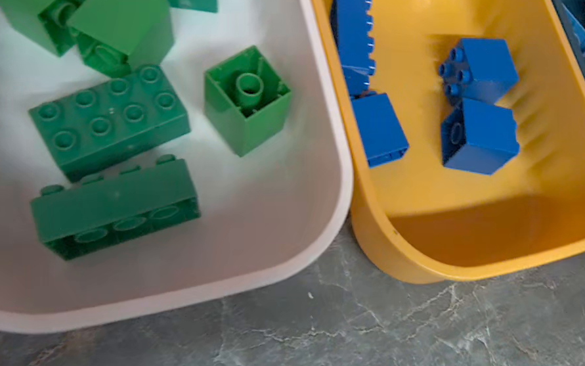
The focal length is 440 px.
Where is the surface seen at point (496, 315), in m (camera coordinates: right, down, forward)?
(0.129, 0.078, 0.257)

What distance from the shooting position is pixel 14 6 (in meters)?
0.256

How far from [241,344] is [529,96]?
0.241 meters

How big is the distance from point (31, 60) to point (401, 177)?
0.212 metres

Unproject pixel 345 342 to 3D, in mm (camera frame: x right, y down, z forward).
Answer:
(30, 83, 241)

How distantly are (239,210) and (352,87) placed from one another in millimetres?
102

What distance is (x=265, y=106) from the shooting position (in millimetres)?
259

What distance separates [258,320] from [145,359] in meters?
0.054

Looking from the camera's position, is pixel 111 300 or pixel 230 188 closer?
pixel 111 300

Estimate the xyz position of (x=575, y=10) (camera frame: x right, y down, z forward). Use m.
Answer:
(0.255, -0.147, 0.367)

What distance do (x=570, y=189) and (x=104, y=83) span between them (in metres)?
0.276

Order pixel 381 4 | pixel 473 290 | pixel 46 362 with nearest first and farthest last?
pixel 46 362, pixel 473 290, pixel 381 4

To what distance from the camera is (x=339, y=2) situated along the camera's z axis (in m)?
0.285

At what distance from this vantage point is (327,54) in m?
0.229

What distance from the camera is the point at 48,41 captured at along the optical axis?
0.269 metres

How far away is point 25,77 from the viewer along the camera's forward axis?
27.1 centimetres

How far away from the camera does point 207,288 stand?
17.8 centimetres

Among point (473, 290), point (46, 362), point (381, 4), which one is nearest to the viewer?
point (46, 362)

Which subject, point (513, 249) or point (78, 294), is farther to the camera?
point (513, 249)

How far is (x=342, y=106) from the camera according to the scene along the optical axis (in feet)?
0.716

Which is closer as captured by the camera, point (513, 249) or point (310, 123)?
point (310, 123)

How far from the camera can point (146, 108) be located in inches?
9.91

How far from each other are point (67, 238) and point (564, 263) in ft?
0.964
